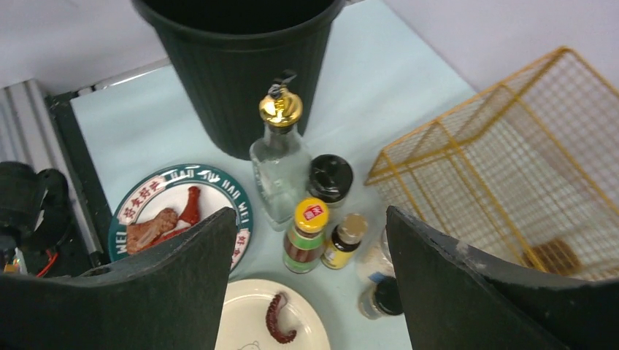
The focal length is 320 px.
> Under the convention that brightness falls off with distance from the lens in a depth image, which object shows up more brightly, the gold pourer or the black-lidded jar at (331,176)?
The gold pourer.
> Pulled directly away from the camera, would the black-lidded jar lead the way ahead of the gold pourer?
Yes.
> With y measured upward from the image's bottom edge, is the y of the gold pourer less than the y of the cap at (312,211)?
No.
